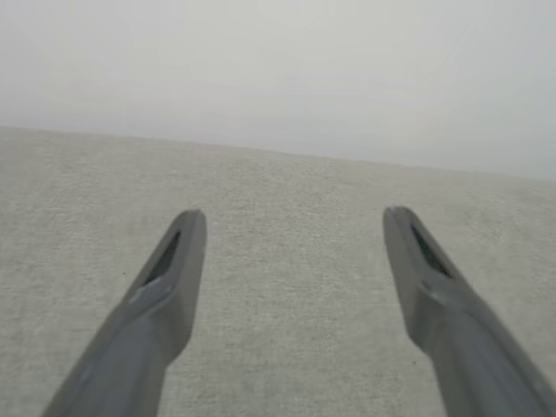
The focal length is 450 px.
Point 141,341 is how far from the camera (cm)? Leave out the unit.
7.4
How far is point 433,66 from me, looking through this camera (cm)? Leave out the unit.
54.9
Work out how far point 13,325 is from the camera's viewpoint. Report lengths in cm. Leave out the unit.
21.5
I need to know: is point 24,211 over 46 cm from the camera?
Nope.
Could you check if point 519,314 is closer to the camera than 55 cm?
Yep.
